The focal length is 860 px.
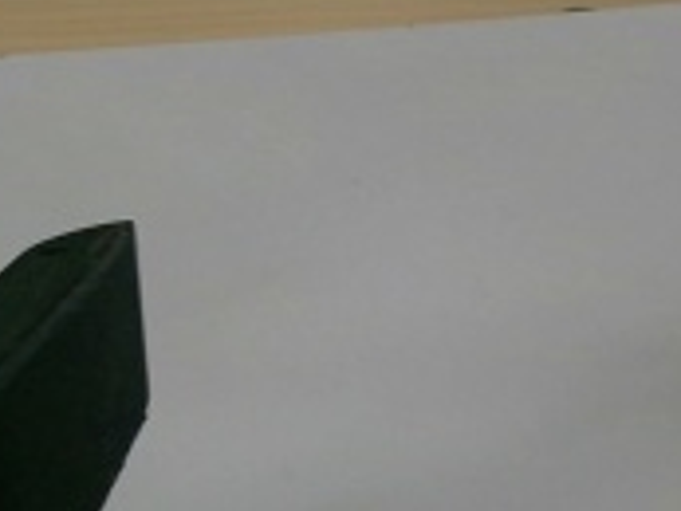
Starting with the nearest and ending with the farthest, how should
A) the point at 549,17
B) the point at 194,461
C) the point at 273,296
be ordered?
the point at 194,461
the point at 273,296
the point at 549,17

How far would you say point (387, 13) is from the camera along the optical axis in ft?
1.621

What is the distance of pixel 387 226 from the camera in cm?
33.7

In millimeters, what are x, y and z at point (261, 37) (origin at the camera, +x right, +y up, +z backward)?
(-40, 114, -454)

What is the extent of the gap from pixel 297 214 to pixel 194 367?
84 millimetres

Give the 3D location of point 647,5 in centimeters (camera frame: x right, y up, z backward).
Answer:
(20.5, 16.7, -55.8)

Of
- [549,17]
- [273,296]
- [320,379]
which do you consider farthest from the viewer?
[549,17]

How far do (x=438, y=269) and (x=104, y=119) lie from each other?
150 millimetres

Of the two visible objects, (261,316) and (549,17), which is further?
(549,17)

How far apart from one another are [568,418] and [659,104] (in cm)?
22.1

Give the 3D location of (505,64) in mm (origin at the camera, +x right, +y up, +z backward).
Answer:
(86, 98, -438)

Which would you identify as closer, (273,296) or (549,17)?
(273,296)

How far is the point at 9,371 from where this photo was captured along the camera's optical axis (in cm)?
7.3

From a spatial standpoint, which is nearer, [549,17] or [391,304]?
[391,304]

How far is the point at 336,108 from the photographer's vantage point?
1.270 feet

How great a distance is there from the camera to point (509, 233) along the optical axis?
0.344 meters

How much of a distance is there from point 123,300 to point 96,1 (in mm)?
397

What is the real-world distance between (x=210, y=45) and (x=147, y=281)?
6.01 inches

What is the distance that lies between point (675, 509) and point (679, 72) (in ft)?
0.917

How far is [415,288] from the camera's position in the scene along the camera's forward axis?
315 millimetres

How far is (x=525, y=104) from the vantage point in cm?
41.3

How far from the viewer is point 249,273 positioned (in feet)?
1.010

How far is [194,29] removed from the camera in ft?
1.475
